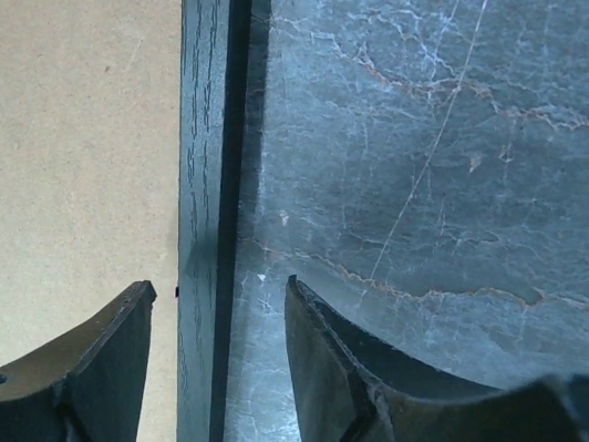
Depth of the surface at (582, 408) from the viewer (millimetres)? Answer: 35 millimetres
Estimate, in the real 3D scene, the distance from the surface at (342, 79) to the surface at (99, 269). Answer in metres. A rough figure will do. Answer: 0.11 metres
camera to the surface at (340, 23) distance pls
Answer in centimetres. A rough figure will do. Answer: 13 centimetres
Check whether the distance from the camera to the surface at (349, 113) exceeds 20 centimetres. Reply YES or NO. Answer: NO
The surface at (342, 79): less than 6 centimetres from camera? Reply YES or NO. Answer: NO
